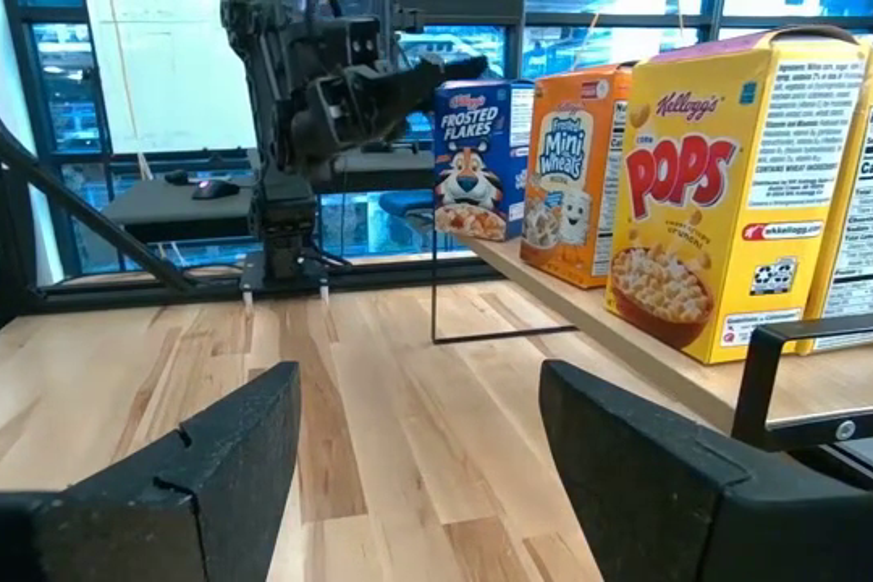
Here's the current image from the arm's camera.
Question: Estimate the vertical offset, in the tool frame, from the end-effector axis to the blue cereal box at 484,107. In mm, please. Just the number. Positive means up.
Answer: 48

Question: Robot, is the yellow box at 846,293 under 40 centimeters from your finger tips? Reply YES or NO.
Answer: YES

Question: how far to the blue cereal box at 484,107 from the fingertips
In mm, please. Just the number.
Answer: 350

